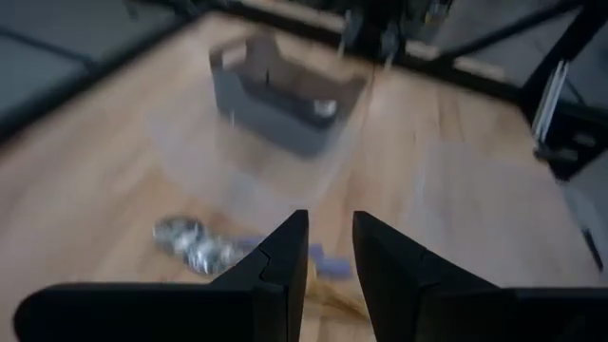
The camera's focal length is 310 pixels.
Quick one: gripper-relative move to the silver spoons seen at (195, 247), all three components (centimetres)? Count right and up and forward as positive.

-11.7, -11.2, 15.6

